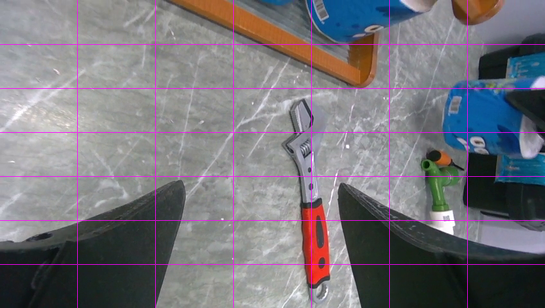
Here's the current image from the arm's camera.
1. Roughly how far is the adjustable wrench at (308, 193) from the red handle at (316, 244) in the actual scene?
Roughly 6.3cm in a straight line.
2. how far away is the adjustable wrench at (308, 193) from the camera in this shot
That's 33.5cm.
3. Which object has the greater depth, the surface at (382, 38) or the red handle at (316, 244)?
The surface at (382, 38) is further.
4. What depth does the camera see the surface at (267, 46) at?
Maybe 31.1cm.
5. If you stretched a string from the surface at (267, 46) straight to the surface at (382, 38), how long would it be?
Somewhere around 23.8cm.
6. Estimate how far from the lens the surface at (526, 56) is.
About 59.6cm from the camera.
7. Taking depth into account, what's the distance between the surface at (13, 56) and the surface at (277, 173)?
24.4cm or so.
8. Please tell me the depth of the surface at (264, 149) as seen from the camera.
About 31.0cm from the camera.
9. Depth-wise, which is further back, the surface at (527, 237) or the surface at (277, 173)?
The surface at (527, 237) is the more distant one.
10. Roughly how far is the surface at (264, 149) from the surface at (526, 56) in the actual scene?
Just about 66.3cm.
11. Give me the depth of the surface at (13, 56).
Roughly 18.8cm from the viewpoint.
